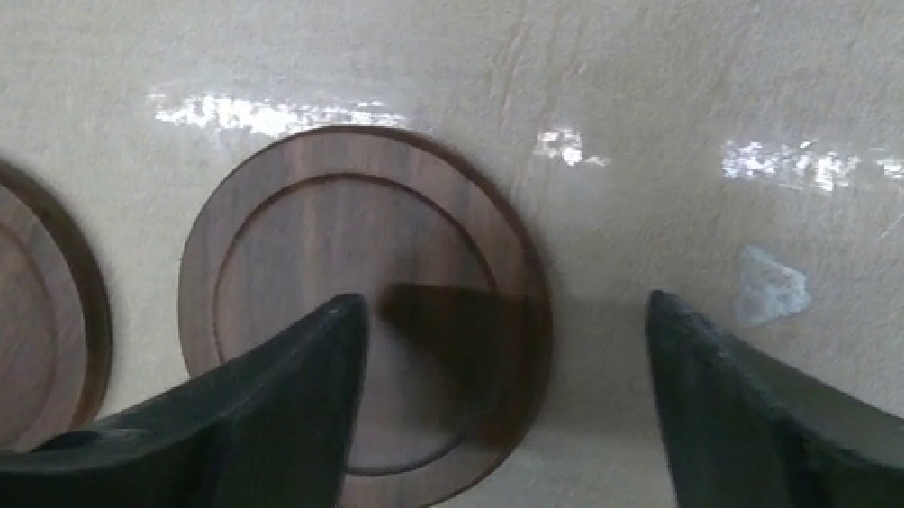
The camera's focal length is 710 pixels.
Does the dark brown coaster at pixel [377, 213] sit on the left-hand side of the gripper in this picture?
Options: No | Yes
Yes
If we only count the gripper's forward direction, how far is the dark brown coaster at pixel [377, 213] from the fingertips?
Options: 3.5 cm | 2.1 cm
2.1 cm
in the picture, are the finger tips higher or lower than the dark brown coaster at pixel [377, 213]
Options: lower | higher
lower
